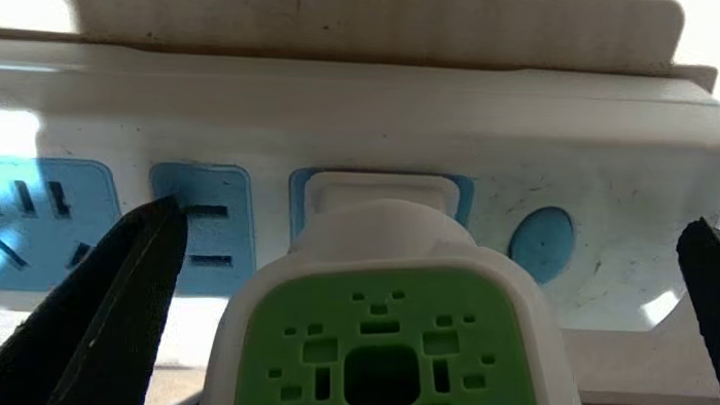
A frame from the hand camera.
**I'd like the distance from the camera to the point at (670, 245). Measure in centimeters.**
Around 13.4 cm.

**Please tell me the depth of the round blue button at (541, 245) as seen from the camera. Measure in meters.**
0.134 m.

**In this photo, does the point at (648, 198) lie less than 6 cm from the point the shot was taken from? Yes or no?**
No.

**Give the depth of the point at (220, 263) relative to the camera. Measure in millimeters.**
Roughly 147 mm.

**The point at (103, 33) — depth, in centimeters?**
14.2 cm or so.

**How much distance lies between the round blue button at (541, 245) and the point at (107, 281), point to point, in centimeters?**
About 8.2 cm, straight-line.

